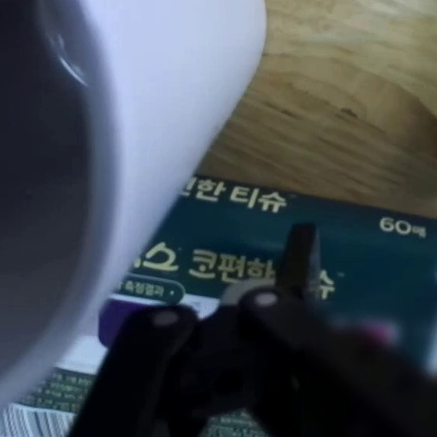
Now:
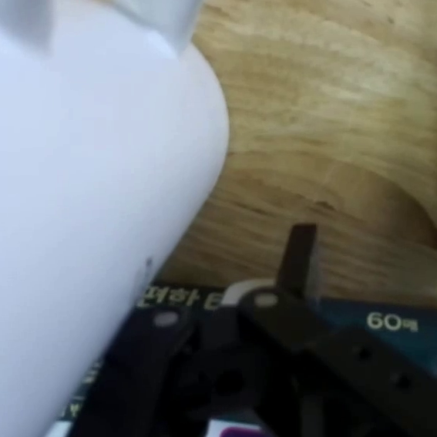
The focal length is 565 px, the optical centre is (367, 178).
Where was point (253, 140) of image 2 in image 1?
[288, 44]
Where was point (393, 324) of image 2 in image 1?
[403, 229]
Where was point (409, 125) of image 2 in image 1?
[436, 43]
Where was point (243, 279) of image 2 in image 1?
[265, 176]
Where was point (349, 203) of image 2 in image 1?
[372, 112]
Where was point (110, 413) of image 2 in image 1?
on the gripper
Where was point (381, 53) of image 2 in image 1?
out of view
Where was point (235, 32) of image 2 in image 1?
out of view
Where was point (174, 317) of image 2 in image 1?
on the gripper
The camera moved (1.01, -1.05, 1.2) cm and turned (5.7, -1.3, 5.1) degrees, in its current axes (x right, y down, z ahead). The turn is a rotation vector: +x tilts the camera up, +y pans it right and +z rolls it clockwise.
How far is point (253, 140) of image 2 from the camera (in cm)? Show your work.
Match in image 1: (288, 44)
Lens distortion: small
Without the rotation = (288, 44) rotated by (-5.7, 1.3, -5.1) degrees = (293, 109)
Parallax in x = 293 - 253 = 40 px
Pixels from centre = 293 - 367 = -74 px
Depth = (focal length × move right - pixels from centre × move ahead) / parallax = (565 × 1.01 - (-74) × 1.2) / 40 = (570.65 - (-88.8)) / 40 = 659.45 / 40 = 16.5 cm
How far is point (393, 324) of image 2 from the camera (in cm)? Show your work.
Match in image 1: (403, 229)
Lens distortion: small
Without the rotation = (403, 229) rotated by (-5.7, 1.3, -5.1) degrees = (423, 282)
Parallax in y = 282 - 324 = -42 px
Pixels from centre = 282 - 178 = 104 px
Depth = (focal length × move down - pixels from centre × move ahead) / parallax = (565 × (-1.05) - 104 × 1.2) / (-42) = (-593.25 - 124.8) / (-42) = -718.05 / (-42) = 17.1 cm
